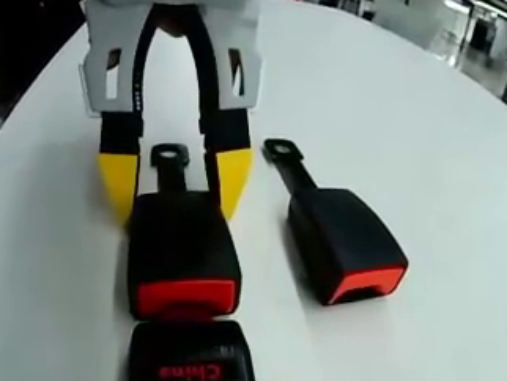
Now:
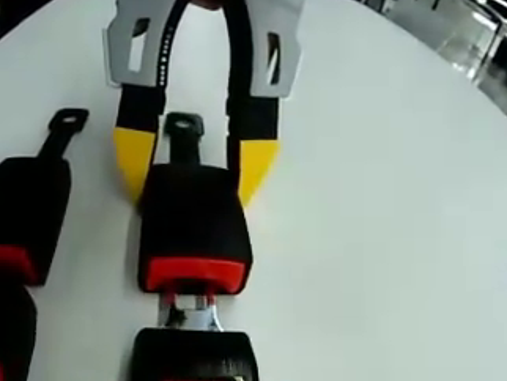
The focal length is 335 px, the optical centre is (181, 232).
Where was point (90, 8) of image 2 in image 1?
hidden
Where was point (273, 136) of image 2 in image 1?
moved
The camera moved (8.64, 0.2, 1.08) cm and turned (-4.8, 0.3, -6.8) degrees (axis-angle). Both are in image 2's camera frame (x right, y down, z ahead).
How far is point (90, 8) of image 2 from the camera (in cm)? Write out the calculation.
In image 1: hidden, so can't triangulate
Depth ≈ 46.8 cm
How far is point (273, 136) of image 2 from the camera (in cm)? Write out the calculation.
In image 1: it moved, so can't triangulate
Depth ≈ 17.2 cm
